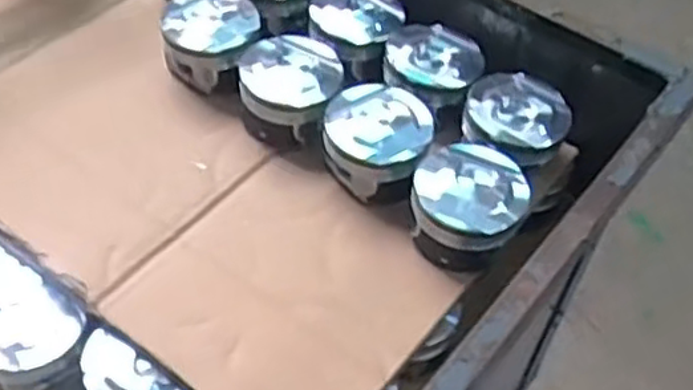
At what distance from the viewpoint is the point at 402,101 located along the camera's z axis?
65.8cm

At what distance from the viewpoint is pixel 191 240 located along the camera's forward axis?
0.623m

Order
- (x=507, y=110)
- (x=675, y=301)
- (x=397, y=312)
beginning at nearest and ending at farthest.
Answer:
1. (x=397, y=312)
2. (x=507, y=110)
3. (x=675, y=301)

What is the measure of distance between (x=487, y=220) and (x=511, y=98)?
0.120 meters

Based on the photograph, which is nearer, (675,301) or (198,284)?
(198,284)

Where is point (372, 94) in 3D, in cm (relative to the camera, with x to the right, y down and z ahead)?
(2.1, -8.0, 66.2)

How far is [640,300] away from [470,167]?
0.866 meters

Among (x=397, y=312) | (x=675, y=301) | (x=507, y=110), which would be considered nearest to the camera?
(x=397, y=312)

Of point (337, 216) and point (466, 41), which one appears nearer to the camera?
point (337, 216)

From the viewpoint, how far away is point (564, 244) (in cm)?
53.6

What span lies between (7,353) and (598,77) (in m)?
0.495

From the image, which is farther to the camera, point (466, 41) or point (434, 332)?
point (466, 41)

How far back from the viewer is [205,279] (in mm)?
601

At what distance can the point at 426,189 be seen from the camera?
1.988 feet

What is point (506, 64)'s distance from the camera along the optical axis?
73.9cm

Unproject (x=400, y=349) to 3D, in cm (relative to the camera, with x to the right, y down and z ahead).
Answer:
(3.8, 11.0, 58.3)

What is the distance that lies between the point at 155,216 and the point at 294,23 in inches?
9.62

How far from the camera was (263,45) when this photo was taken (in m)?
0.693

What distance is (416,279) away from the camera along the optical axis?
61.3cm

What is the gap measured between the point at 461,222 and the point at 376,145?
9.0 centimetres

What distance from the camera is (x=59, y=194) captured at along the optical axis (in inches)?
25.46

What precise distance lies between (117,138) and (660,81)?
43.7cm

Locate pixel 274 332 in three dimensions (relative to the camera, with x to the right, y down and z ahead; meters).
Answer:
(-0.051, 0.097, 0.578)
